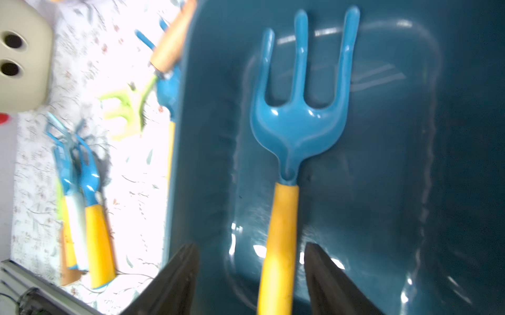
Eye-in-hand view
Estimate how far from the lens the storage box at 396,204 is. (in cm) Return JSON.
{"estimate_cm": 11.3}
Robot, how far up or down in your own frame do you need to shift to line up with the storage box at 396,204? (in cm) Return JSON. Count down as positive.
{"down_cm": -1.0}
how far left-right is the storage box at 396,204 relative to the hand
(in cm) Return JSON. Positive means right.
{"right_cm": 9.2}
